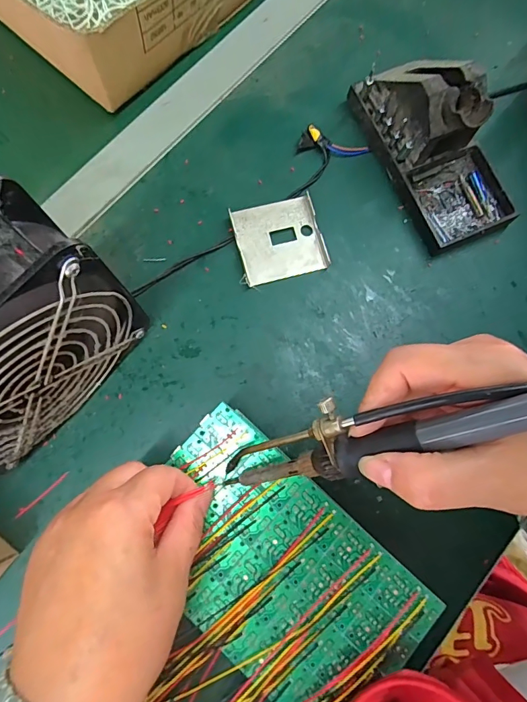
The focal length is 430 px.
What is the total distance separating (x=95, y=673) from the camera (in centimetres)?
15.5

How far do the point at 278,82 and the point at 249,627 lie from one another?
1.406 feet

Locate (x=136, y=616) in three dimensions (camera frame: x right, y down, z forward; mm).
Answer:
(-50, 105, 168)

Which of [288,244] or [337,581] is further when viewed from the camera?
[288,244]

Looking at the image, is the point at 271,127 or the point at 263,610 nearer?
the point at 263,610

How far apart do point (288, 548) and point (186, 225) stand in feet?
0.84

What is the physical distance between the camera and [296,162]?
0.37m

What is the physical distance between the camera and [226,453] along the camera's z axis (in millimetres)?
260

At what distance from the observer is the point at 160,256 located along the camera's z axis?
0.34m

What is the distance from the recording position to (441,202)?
0.36 metres

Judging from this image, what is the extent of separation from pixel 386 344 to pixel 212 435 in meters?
0.16

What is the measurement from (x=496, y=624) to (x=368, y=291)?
291 millimetres

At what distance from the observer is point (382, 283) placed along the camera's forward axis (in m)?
0.35

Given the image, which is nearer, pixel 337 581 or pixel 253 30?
pixel 337 581

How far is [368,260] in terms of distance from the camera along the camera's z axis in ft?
1.16

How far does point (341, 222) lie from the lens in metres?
0.36

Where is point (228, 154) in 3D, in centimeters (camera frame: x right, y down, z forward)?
(-3.0, -16.9, 36.5)

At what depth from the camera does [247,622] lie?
0.24 meters

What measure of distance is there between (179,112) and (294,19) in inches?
5.87

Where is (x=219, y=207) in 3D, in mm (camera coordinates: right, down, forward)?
(-37, -119, 355)

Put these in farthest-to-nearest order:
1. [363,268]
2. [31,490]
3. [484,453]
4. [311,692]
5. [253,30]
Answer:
[253,30] > [363,268] > [31,490] > [311,692] > [484,453]

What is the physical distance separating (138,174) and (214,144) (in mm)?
70

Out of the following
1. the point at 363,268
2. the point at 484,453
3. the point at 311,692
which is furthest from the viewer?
the point at 363,268
